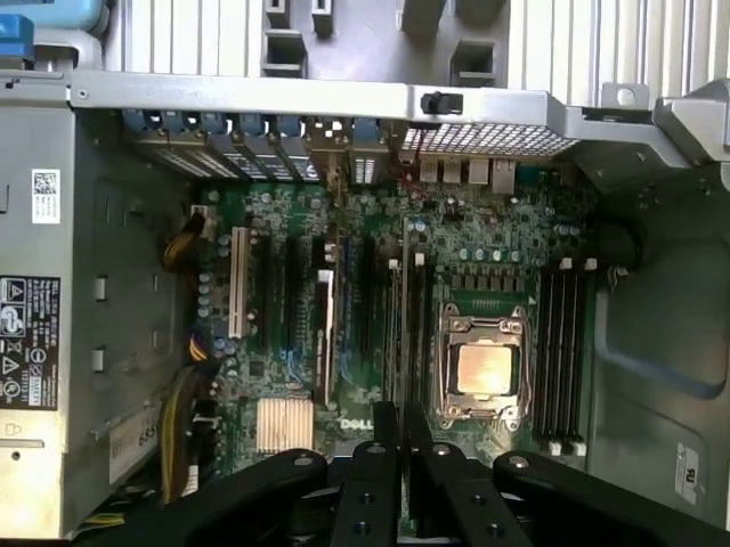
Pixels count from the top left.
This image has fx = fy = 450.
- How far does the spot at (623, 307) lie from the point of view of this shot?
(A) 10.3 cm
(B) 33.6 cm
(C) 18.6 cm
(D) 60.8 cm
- (B)
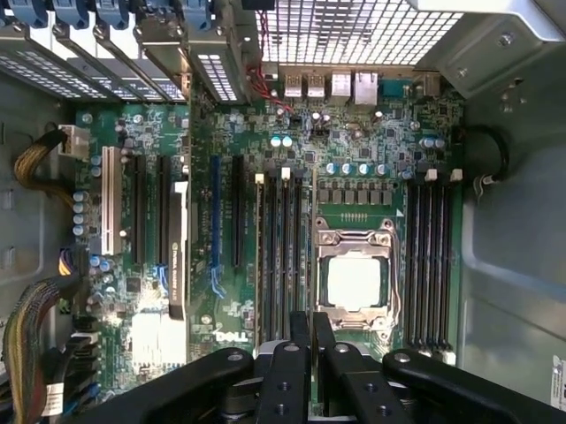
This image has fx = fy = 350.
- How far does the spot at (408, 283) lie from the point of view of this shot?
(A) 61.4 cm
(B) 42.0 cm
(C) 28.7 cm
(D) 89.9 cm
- (C)
